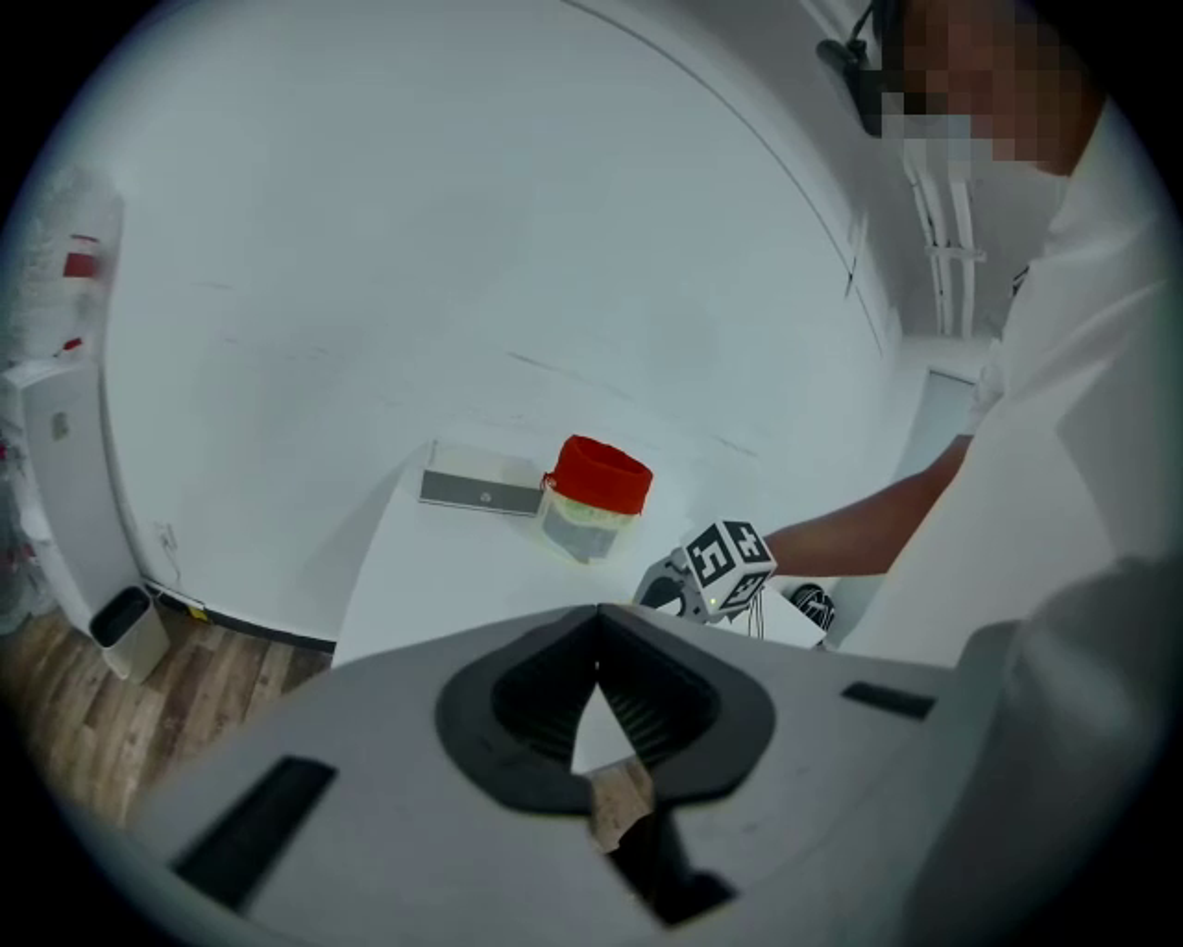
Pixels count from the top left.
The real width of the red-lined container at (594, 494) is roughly 17 centimeters.
